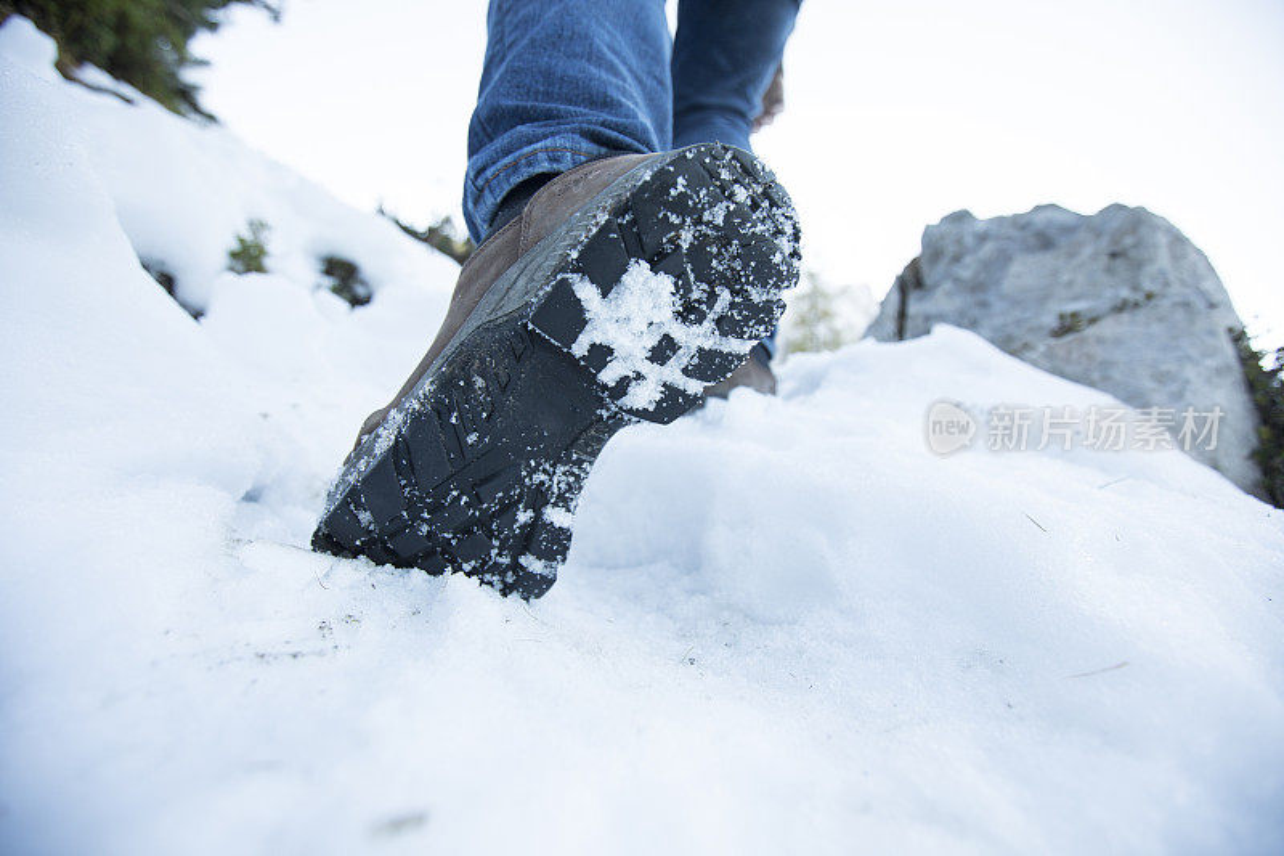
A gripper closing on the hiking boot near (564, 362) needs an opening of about 108 millimeters.
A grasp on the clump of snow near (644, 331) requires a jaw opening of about 88 millimeters.
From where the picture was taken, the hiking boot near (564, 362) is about 317 millimeters away.
